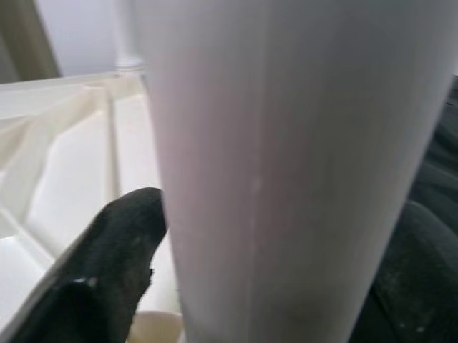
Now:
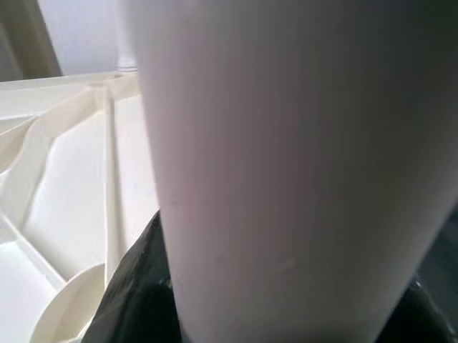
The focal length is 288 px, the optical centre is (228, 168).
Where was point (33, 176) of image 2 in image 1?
[32, 174]
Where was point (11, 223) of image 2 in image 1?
[11, 218]
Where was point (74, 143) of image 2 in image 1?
[73, 142]
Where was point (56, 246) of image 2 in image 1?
[56, 240]
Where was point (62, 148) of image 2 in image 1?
[61, 148]
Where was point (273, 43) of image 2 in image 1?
out of view
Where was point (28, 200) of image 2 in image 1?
[28, 197]
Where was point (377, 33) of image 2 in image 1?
out of view
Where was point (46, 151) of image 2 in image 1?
[46, 150]
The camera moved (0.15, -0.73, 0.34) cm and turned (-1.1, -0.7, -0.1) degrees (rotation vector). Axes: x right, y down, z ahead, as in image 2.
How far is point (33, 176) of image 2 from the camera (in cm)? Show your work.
Match in image 1: (32, 174)
Lens distortion: small
Without the rotation = (32, 174) rotated by (1.1, 0.7, 0.1) degrees = (37, 168)
Parallax in y = 168 - 176 = -8 px, too small to triangulate
Depth by eye ≈ 25.5 cm
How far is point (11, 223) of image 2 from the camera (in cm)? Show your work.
Match in image 1: (11, 218)
Lens distortion: small
Without the rotation = (11, 218) rotated by (1.1, 0.7, 0.1) degrees = (17, 212)
Parallax in y = 212 - 223 = -11 px
Pixels from centre = 212 - 168 = 44 px
Depth = (focal length × move down - pixels from centre × move ahead) / parallax = (288 × (-0.73) - 44 × 0.34) / (-11) = (-210.24 - 14.96) / (-11) = -225.2 / (-11) = 20.5 cm
